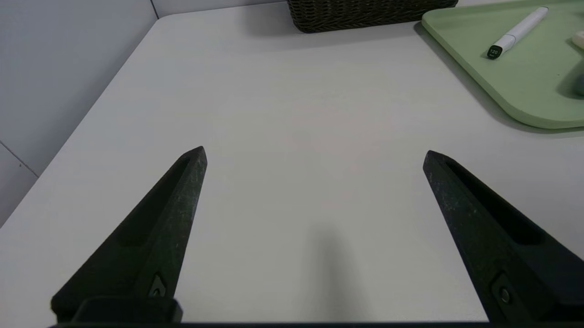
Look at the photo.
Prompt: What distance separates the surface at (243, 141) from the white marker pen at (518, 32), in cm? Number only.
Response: 33.8

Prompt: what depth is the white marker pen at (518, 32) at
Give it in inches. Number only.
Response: 13.2

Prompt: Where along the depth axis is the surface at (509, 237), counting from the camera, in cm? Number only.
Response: 7.6

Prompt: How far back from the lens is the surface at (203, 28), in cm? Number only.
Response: 48.4

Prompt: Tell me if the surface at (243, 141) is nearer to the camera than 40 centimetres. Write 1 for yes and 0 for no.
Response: 1

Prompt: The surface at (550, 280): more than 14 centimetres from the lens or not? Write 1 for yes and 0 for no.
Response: 0

